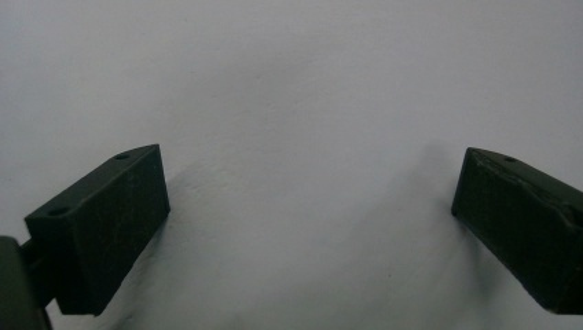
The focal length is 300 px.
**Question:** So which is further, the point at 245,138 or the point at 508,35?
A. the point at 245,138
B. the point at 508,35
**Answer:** B. the point at 508,35

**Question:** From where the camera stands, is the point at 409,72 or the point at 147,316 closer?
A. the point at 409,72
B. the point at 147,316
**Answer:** B. the point at 147,316

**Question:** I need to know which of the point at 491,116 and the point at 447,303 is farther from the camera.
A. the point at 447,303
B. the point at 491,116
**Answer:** B. the point at 491,116

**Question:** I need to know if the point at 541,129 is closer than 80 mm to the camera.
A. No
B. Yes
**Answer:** A. No

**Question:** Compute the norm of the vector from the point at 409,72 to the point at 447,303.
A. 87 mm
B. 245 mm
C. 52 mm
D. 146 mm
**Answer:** A. 87 mm

